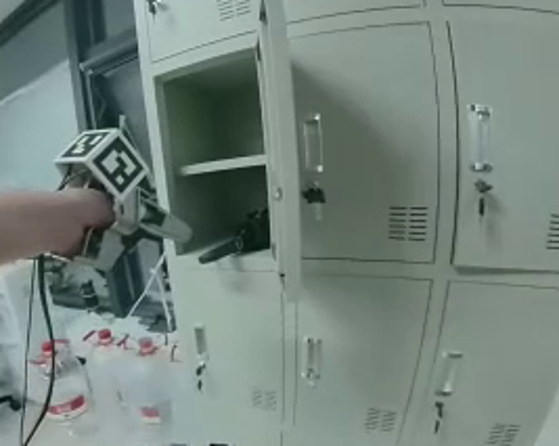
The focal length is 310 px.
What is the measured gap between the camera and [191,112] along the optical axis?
2.667 feet

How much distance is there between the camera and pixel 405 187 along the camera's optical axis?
1.878ft

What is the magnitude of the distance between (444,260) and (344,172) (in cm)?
24.0

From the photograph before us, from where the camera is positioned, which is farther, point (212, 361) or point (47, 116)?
point (47, 116)

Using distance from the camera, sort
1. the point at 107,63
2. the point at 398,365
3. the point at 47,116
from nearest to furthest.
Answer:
1. the point at 398,365
2. the point at 107,63
3. the point at 47,116

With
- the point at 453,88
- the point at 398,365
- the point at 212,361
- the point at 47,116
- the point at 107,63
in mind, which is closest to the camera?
the point at 453,88

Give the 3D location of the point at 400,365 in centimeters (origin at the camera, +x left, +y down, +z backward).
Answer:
(-26.3, 28.1, -61.4)

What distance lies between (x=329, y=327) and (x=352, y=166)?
1.056 feet

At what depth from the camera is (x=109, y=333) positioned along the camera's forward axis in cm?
123.2

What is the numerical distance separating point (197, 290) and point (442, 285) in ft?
1.711

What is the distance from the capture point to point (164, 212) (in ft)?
1.338

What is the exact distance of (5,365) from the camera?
1280 mm

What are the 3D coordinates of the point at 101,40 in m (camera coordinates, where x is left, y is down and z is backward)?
(0.959, -1.117, -1.603)

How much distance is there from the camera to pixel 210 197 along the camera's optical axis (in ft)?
2.938

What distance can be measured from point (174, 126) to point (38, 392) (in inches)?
63.14

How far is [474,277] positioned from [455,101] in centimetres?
30.3

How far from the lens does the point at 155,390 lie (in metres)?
1.083

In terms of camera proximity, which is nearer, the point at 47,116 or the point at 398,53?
the point at 398,53

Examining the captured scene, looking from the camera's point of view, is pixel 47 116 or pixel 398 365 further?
pixel 47 116

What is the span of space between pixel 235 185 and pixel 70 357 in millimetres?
1101

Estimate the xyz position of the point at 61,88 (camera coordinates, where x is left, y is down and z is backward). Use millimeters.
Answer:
(1258, -888, -1634)

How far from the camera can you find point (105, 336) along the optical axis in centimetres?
121.5

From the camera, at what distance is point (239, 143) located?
1022mm
